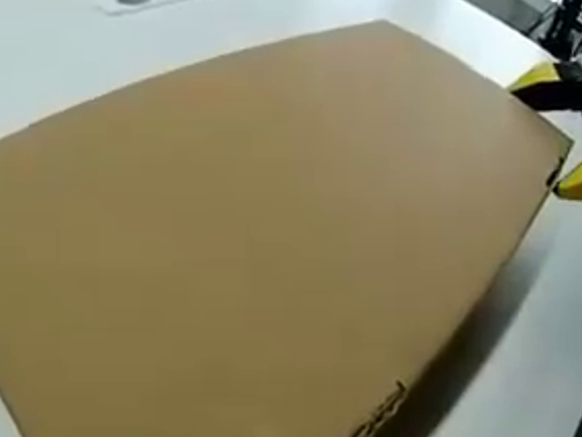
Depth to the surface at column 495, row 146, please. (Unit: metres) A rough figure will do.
0.19 metres
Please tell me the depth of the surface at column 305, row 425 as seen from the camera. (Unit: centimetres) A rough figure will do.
9 centimetres
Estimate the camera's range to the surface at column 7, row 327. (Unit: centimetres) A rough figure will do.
9 centimetres
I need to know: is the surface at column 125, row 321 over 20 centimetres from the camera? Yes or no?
no
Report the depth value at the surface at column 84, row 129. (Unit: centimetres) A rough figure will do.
14 centimetres
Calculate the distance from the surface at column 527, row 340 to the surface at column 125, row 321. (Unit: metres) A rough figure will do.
0.25 metres
